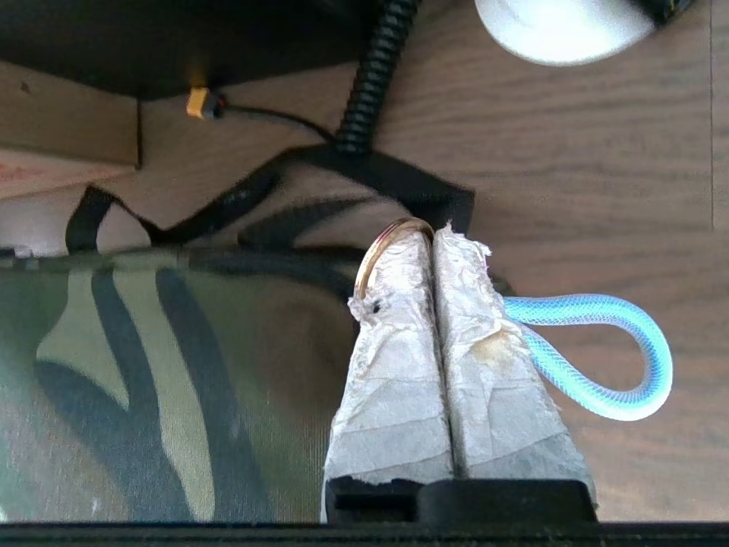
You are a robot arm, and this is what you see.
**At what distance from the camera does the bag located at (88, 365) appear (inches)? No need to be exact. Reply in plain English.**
It's roughly 8 inches from the lens.

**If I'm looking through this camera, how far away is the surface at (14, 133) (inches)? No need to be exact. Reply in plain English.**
I'd estimate 15 inches.

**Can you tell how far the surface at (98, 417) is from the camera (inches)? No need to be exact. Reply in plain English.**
7 inches.

